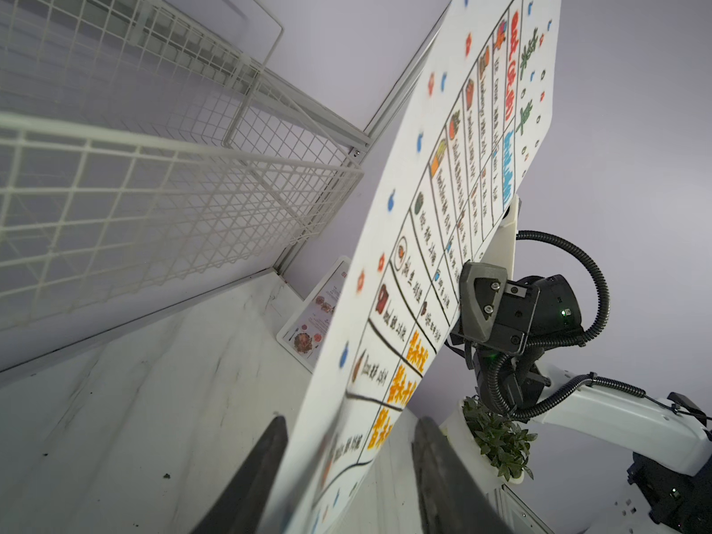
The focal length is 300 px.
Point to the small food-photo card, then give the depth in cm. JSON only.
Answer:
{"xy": [316, 314], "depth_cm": 61.8}

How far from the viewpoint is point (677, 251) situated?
0.581m

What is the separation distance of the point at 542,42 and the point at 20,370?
1.864ft

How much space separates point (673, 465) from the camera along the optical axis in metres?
0.335

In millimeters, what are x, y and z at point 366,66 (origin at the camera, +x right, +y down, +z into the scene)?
(18, -326, 516)

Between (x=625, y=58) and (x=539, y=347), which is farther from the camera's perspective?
(x=625, y=58)

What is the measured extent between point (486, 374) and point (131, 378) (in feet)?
1.514

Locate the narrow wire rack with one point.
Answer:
(122, 185)

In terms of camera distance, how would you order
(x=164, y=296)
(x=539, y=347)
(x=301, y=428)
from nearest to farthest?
(x=301, y=428), (x=539, y=347), (x=164, y=296)

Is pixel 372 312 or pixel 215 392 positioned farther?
pixel 215 392

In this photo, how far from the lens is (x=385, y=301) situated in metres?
0.107

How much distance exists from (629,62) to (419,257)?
2.392 ft

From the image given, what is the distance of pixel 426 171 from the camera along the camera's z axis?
0.100m

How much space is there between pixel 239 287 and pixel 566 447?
2.802ft

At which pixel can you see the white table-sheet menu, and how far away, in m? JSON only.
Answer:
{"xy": [445, 208], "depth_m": 0.135}

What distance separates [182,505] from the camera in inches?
13.84

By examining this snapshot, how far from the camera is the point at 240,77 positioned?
0.287 metres

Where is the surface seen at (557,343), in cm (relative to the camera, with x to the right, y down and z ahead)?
(22.5, 8.0, 33.3)

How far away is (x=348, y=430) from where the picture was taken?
114mm

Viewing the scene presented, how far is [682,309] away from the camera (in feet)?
1.958
